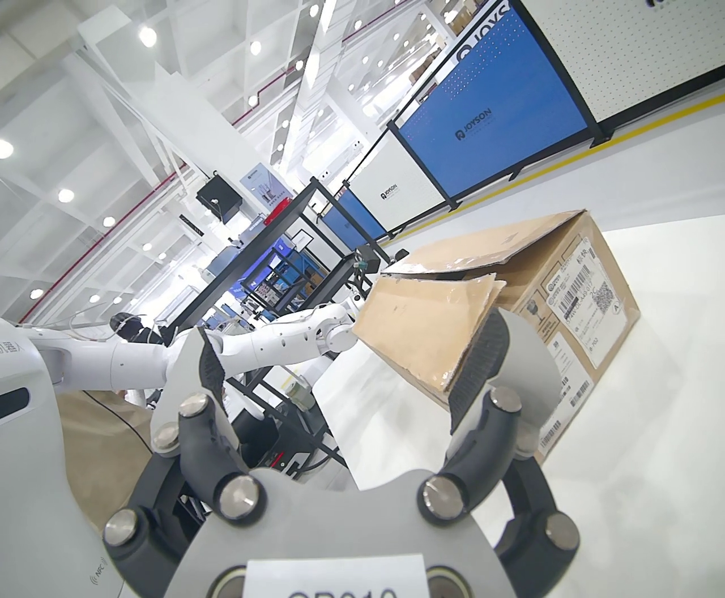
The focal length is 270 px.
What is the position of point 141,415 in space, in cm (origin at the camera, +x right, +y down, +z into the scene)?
(-63.8, 33.0, 81.0)

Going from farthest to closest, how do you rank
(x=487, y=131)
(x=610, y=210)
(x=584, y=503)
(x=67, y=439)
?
(x=487, y=131) → (x=610, y=210) → (x=67, y=439) → (x=584, y=503)

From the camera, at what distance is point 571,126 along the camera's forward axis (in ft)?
5.85

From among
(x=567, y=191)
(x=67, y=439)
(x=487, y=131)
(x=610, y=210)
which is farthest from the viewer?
(x=487, y=131)

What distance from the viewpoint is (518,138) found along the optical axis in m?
2.09

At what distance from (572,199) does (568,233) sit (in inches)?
69.17

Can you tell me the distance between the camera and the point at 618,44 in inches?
50.12

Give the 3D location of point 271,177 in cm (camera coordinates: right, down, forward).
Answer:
(-126.9, -189.6, 406.8)

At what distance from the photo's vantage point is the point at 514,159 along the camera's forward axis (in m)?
2.26

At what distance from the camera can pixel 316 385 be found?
0.88m

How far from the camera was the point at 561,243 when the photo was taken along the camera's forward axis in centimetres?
26.9

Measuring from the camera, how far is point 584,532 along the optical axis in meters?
0.23

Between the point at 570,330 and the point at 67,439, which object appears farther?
the point at 67,439

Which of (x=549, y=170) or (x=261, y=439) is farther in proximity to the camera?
(x=549, y=170)

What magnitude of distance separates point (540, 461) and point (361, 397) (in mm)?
419

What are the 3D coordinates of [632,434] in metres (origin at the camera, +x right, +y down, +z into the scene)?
(0.271, 0.125, 0.251)

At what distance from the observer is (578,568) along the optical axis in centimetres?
21.6

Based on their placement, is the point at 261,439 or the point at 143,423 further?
the point at 261,439

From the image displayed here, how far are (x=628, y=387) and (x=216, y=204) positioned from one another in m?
4.63

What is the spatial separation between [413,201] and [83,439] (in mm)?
3420

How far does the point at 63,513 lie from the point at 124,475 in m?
0.53

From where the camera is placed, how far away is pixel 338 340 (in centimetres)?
60.1

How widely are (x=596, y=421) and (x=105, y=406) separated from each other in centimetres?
108.6
